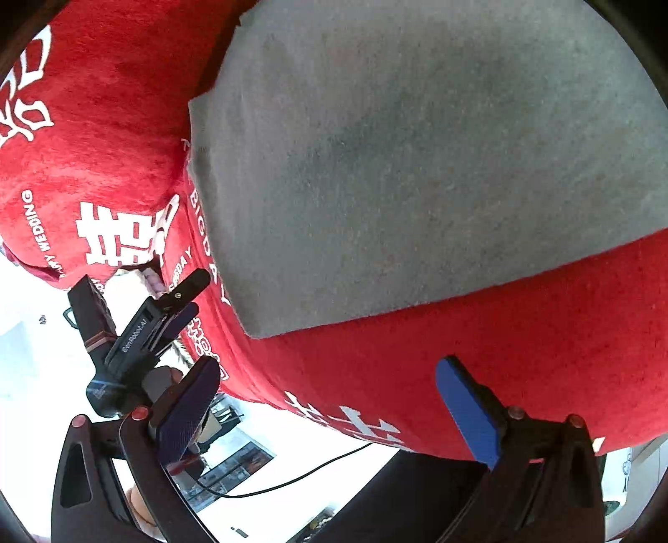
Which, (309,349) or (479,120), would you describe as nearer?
(479,120)

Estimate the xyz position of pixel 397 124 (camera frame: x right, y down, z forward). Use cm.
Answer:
(3.5, -8.2, 11.1)

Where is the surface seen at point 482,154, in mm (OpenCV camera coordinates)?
(69, -58, 90)

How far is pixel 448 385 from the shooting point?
0.321 ft

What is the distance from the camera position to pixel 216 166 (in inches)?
9.49

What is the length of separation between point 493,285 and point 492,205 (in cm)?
3.8

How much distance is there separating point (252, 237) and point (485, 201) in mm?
190

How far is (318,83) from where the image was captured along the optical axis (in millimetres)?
130

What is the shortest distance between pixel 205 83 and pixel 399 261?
1.005 ft

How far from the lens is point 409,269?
0.132m

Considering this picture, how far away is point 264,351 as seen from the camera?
30.6 centimetres

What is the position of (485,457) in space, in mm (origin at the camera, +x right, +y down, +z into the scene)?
(55, 60, 62)

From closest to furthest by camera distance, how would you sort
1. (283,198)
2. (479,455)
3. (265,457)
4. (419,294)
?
(479,455) < (419,294) < (283,198) < (265,457)

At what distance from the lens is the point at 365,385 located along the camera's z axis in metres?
0.196

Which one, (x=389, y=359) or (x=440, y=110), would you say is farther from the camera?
(x=389, y=359)

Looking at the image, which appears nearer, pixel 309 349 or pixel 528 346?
pixel 528 346

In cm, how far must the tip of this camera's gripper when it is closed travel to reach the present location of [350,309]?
5.2

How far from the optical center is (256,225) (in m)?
0.216

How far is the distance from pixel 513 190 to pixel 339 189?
0.098 metres

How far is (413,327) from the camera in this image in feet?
0.488

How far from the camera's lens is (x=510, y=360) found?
108 mm

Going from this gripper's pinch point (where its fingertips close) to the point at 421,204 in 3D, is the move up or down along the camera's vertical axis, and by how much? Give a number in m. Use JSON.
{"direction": "up", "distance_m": 0.076}

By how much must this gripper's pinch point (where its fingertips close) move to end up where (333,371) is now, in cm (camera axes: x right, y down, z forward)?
(0.3, 4.1, 9.1)

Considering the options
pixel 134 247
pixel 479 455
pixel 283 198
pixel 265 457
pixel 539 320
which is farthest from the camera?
pixel 265 457

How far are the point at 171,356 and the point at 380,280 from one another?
806mm

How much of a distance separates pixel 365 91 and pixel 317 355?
0.211 m

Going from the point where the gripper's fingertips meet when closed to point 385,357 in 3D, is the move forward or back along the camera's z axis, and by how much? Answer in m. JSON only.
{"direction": "forward", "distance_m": 0.043}
